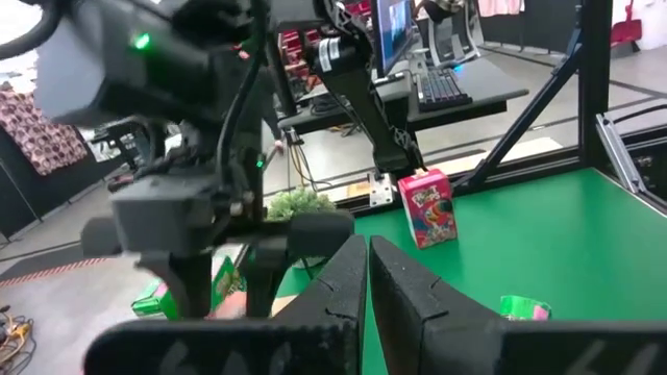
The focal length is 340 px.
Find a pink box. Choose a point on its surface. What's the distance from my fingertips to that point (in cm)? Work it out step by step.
Where the fingertips would meet: pixel (367, 249), depth ≈ 11.0 cm
Pink box: pixel (424, 189), depth ≈ 54.1 cm
Forward = object depth − fingertip depth = 54.1 − 11.0 = 43.1 cm
Right of the fingertips ≈ 13.1 cm
Down from the fingertips ≈ -2.2 cm
Straight-line distance = √(forward² + right² + down²) = √(43.1² + 13.1² + (-2.2)²) = 45.1 cm
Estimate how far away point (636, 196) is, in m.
0.544
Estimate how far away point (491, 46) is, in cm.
518.0
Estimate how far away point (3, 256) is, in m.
3.685
